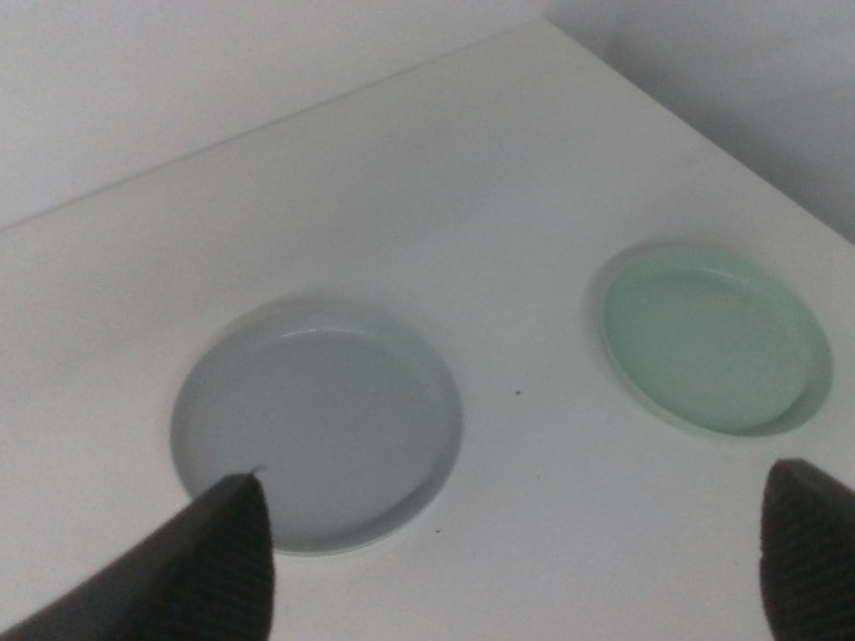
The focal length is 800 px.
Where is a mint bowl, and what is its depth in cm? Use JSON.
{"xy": [715, 339], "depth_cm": 64.8}
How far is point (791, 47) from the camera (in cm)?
86.0
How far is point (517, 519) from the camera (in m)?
0.532
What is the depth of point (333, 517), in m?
0.513
